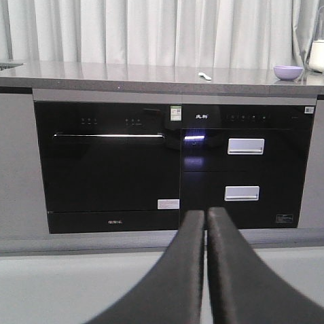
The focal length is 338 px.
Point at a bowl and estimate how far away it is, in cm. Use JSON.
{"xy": [287, 72], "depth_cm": 150.2}
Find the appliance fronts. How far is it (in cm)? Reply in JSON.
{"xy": [109, 168], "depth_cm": 147.3}
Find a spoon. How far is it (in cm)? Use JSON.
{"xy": [205, 76], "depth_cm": 151.5}
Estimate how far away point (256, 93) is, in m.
1.42
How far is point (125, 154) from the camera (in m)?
1.46
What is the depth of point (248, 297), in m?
0.07
